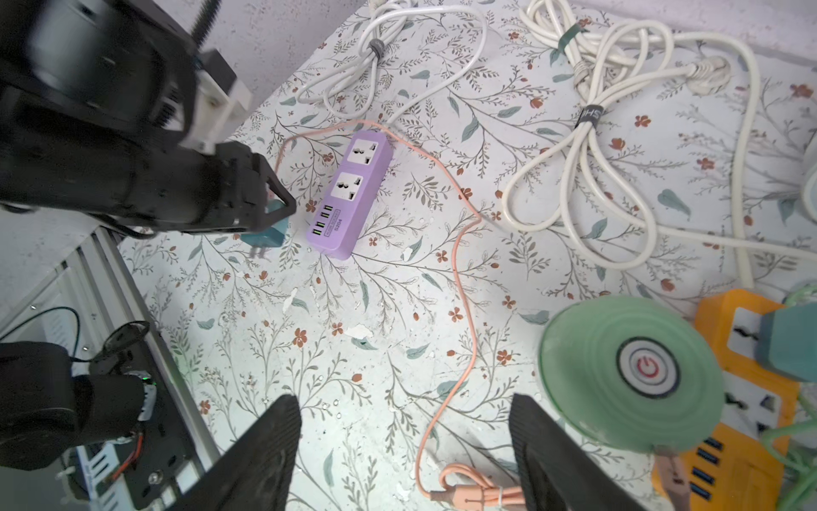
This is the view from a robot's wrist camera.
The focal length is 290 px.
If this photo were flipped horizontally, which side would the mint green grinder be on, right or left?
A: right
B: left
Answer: B
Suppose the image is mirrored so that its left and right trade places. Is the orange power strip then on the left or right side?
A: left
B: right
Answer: A
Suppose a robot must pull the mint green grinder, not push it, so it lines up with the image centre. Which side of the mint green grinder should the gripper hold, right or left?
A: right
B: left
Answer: B
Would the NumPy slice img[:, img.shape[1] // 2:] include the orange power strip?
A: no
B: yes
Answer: B
